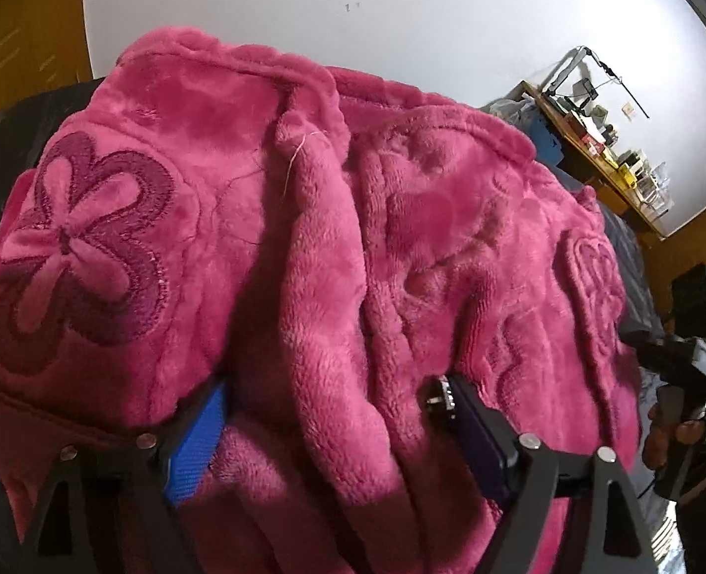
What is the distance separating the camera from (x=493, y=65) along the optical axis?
3.483ft

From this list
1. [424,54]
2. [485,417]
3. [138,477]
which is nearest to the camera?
[138,477]

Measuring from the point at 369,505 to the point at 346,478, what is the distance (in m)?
0.013

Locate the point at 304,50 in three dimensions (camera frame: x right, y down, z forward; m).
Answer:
(-0.195, -1.036, 1.035)

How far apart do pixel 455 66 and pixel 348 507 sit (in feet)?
5.185

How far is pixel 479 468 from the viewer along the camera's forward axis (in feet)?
0.244

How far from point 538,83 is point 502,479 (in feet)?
5.844

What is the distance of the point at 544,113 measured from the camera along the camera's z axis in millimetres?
1083

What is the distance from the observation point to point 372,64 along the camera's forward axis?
3.680ft

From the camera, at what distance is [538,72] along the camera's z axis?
1.045 m

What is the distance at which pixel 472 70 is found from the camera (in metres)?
1.108

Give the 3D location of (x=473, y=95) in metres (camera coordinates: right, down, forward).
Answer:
(0.624, -0.970, 1.246)

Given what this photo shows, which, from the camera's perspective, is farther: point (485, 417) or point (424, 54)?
point (424, 54)

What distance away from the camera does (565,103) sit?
1097 millimetres

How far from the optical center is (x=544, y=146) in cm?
115.5

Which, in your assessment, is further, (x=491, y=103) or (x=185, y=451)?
(x=491, y=103)

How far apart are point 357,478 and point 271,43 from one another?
1.470 meters

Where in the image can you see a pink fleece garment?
(343,266)
